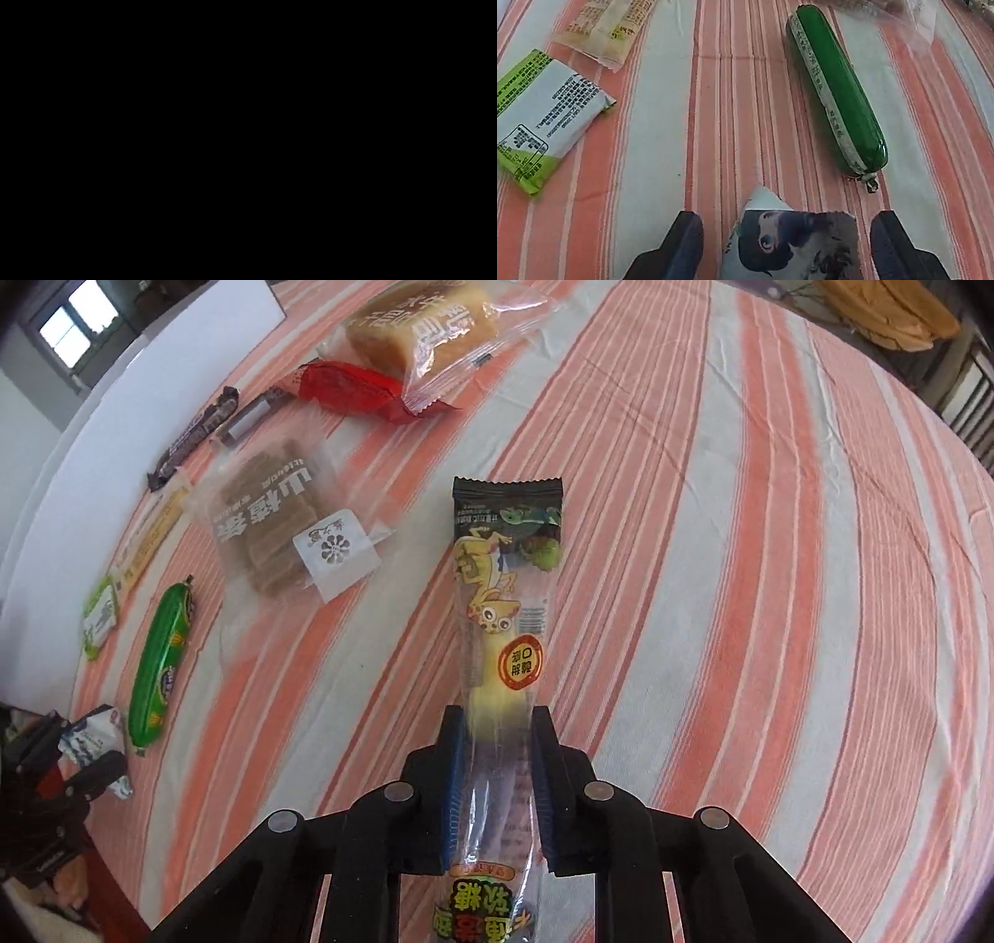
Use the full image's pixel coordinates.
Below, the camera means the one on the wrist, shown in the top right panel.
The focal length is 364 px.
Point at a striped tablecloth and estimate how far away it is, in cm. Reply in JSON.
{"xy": [986, 192], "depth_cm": 16.2}
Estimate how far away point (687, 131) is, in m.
0.146
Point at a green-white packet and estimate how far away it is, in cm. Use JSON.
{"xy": [535, 122], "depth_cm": 12.0}
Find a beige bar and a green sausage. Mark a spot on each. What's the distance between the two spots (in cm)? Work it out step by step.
Beige bar: pixel (624, 6), depth ≈ 16.3 cm
Green sausage: pixel (836, 89), depth ≈ 15.5 cm
Gap across the image ≈ 11.2 cm
Depth gap = 16.3 − 15.5 = 0.8 cm
Distance = √(gap across the image² + depth gap²) = √(11.2² + 0.8²) = 11.2 cm
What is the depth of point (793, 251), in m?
0.104
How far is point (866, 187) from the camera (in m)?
0.149
